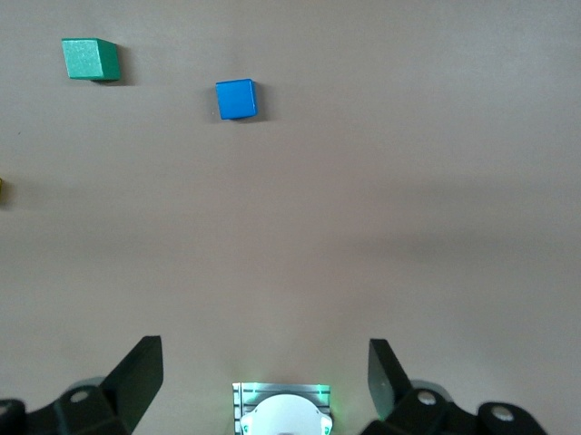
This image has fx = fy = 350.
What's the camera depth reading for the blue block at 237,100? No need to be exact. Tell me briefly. Maybe 18 in.
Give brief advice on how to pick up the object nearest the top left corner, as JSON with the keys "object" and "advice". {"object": "teal-green cube", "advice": "Line the fingers up with two opposite flat sides, then close gently and lift straight up."}
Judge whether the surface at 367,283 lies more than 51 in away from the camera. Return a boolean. false
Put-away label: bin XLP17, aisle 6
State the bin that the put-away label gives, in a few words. Bin XLP17
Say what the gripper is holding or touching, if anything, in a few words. Nothing; the gripper is empty
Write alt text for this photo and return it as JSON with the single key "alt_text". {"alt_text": "A robot gripper's open black fingers above a plain grey-beige surface with a teal-green cube and a blue cube near the top"}
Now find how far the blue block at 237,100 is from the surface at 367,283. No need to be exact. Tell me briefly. Approximately 15 in.
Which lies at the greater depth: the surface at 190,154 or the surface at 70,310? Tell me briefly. The surface at 70,310 lies farther out.
